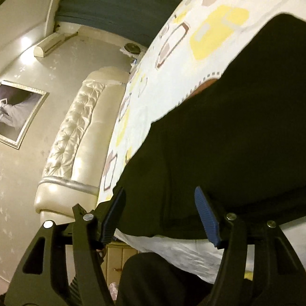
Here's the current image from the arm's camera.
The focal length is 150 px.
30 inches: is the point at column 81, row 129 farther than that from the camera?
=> yep
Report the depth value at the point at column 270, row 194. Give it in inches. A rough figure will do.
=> ~3 inches
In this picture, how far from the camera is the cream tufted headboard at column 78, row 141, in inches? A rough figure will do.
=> ~48 inches
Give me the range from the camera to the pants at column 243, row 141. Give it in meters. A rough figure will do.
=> ~0.10 meters
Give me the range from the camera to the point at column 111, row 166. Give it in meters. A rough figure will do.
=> ~0.90 meters
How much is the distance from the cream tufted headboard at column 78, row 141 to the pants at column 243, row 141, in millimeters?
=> ~1352 millimeters
